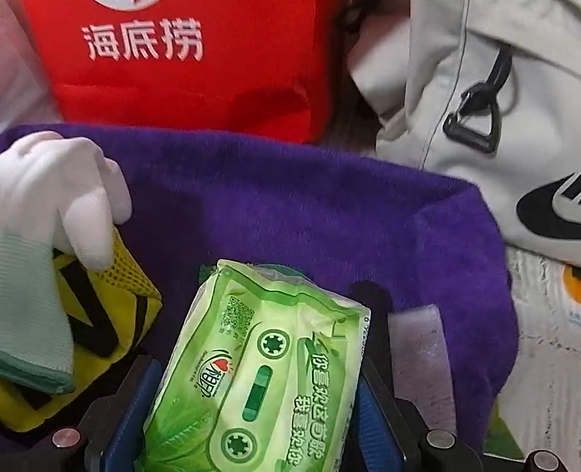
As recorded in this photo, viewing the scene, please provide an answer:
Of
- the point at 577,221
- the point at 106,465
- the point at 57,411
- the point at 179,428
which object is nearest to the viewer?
the point at 106,465

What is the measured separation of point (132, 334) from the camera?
15.8cm

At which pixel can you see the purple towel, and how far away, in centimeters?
(307, 216), 22.8 centimeters

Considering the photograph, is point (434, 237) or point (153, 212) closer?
point (434, 237)

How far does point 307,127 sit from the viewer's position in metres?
0.239

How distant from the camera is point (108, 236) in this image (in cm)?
14.9

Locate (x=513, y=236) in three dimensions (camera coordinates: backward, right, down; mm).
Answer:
(-219, 146, -3)

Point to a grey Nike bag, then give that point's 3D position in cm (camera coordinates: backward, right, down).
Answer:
(555, 122), at (-16.7, 14.7, -6.5)

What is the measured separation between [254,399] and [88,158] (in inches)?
5.59

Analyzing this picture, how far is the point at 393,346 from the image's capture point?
6.76 inches

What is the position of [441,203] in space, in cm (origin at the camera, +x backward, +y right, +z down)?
(-20.3, 8.5, -1.9)

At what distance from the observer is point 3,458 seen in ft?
0.187

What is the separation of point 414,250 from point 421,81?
0.333ft

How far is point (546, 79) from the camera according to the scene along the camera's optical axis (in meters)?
0.160

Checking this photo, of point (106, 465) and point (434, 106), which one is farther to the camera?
point (434, 106)

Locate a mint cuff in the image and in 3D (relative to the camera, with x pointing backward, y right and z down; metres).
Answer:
(30,265), at (-0.134, -0.110, 0.011)

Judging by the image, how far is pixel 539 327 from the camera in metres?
0.194

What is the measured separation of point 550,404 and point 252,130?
249 mm

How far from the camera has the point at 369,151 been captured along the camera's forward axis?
285mm

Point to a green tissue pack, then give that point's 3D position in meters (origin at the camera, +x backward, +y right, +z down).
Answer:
(263, 389), at (-0.092, -0.007, 0.039)

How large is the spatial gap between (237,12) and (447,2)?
0.382 feet
